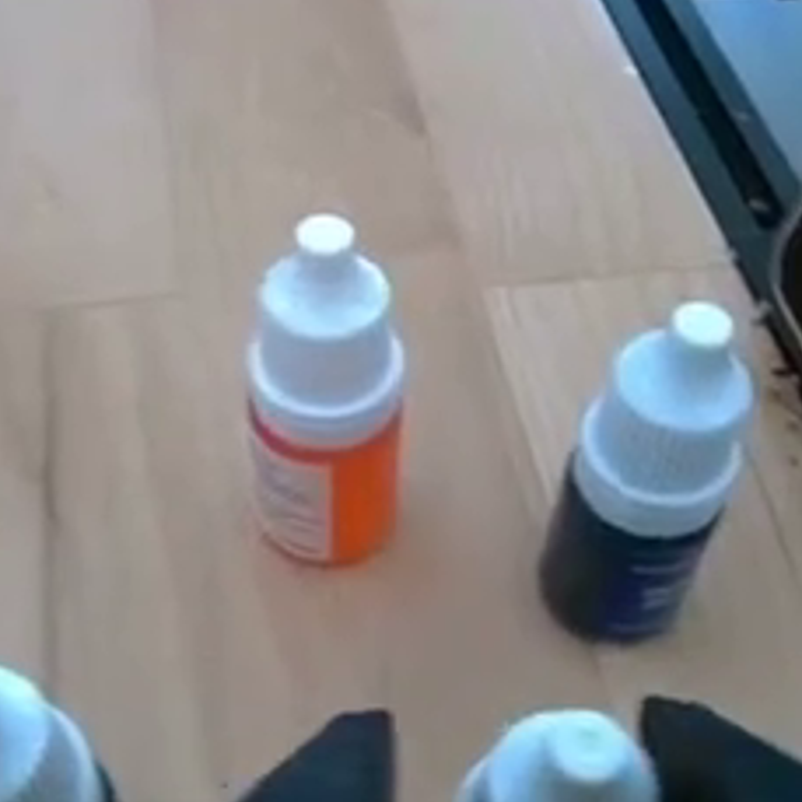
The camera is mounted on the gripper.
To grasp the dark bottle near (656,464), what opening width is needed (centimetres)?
1.7 cm
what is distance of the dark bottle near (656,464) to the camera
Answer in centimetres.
12.1 cm
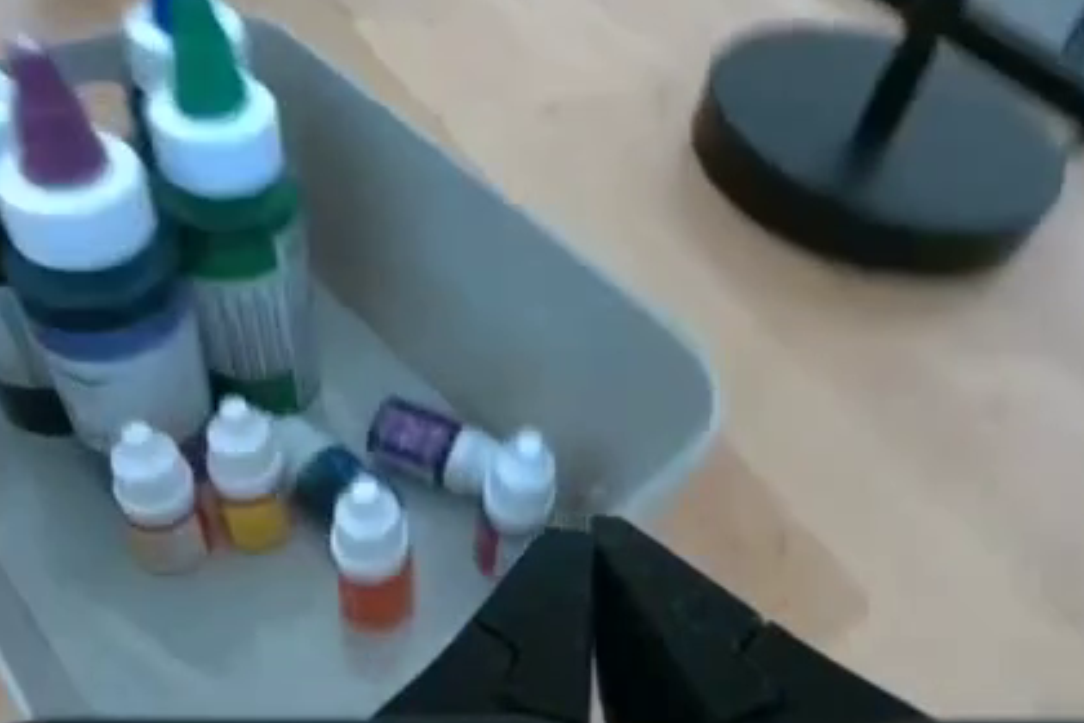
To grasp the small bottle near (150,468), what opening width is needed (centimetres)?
1.7 cm
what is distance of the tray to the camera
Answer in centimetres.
23.5 cm
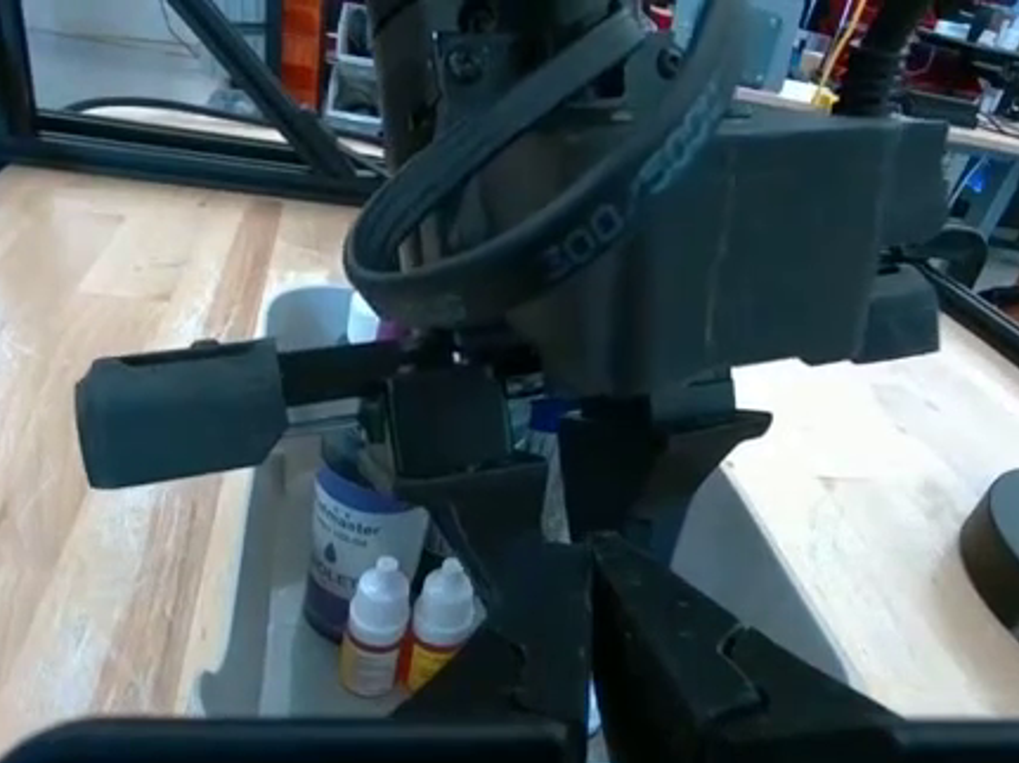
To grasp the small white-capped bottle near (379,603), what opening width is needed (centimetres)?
1.6 cm
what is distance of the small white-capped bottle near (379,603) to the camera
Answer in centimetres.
21.2 cm
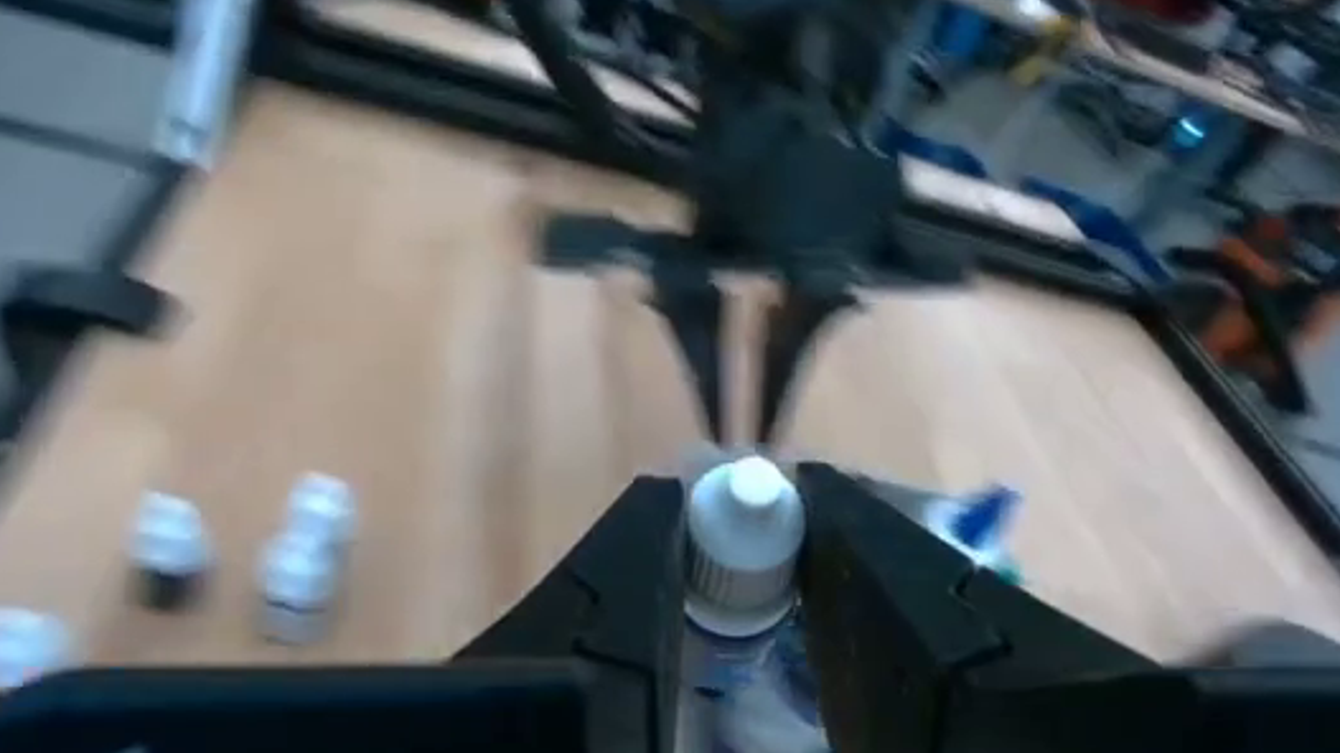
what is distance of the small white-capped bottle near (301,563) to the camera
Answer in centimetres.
25.5 cm
